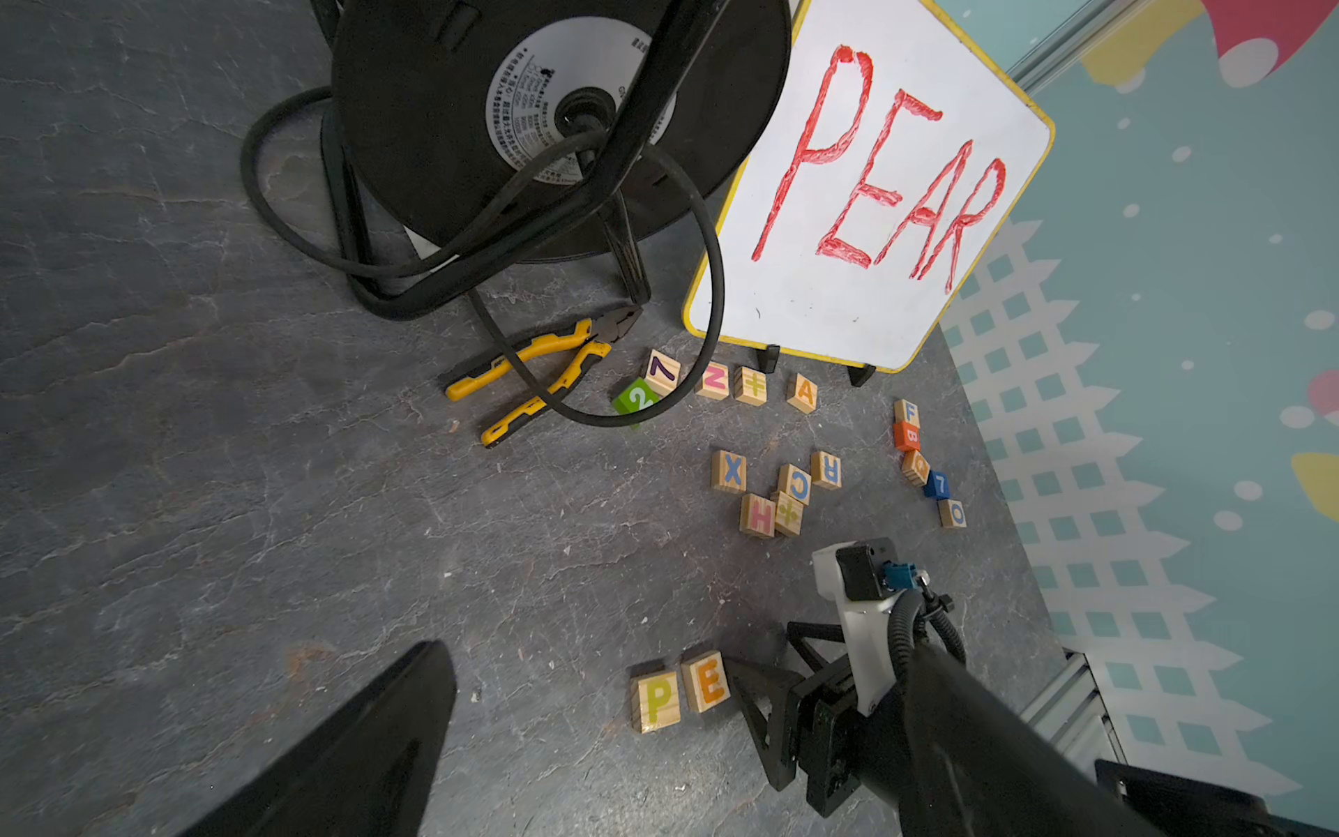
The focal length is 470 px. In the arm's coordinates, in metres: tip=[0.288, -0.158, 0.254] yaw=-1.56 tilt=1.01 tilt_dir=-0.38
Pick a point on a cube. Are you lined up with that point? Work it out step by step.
Cube: pixel (803, 392)
Where the gripper would land, going straight down: (473, 648)
Offset right in the picture ~ 0.289 m
Offset up in the picture ~ 0.226 m
Picture right, in the arm's axes = (cos(yaw), sin(yaw)) = (cos(-1.56), sin(-1.56)) = (0.011, -1.000)
Picture up, in the arm's axes = (-sin(yaw), cos(yaw)) = (1.000, 0.011)
Move = offset right * picture right + offset up * picture up = 0.289 * (0.011, -1.000) + 0.226 * (1.000, 0.011) = (0.229, -0.287) m
New position = tip + move = (0.288, -0.158) + (0.229, -0.287) = (0.517, -0.445) m
Length of the move = sqrt(0.229**2 + (-0.287)**2) = 0.367 m
Lined up (within 0.02 m)? 0.367 >= 0.02, so no
